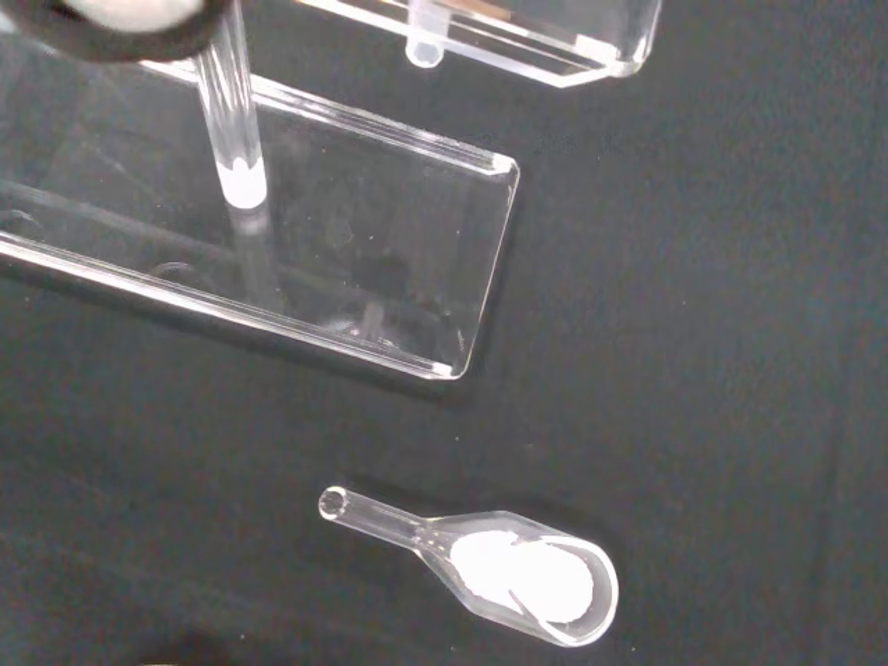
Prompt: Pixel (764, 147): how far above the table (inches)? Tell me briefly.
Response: It's 0.0 in up.

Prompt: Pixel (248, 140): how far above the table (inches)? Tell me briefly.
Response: It's 2.0 in up.

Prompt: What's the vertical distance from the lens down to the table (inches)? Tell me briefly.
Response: It's 12.2 in up.

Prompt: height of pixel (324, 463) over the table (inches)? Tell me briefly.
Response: Its height is 0.0 in.

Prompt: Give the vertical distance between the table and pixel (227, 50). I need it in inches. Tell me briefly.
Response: It's 3.9 in up.

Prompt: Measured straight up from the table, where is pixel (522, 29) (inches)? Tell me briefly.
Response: Its height is 7.2 in.

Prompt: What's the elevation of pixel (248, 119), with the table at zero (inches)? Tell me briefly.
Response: Its height is 2.5 in.

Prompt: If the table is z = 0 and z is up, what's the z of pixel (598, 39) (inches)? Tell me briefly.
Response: It's 7.3 in up.

